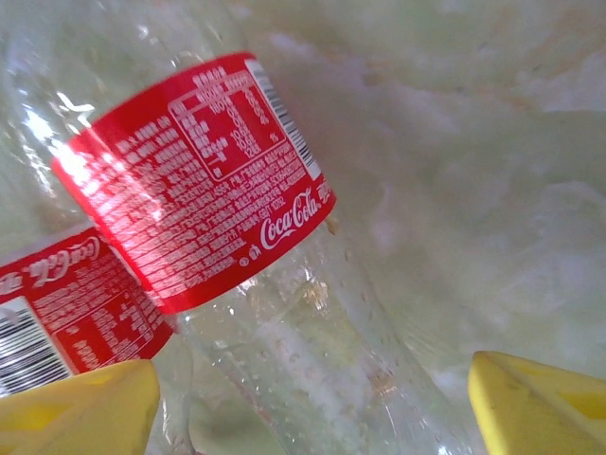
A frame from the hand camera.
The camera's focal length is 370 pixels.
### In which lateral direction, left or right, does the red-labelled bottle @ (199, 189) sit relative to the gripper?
left

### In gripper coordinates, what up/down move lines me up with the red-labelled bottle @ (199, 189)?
up 1.8 inches

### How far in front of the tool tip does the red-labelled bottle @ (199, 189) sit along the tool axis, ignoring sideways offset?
0.3 inches

